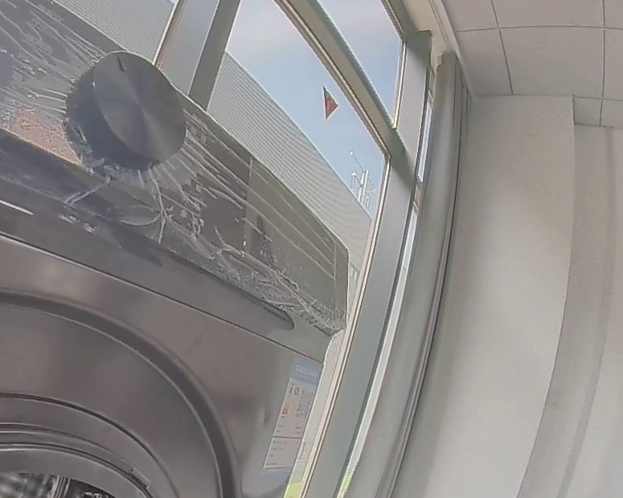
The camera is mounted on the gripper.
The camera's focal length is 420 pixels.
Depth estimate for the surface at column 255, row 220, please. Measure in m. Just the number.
0.296

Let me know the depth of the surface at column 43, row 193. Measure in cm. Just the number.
16.0

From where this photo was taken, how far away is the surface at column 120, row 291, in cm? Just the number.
19.9

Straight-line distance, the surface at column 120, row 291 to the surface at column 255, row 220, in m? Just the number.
0.119

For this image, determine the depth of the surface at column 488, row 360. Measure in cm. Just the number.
229.2

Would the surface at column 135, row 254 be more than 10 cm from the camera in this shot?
Yes

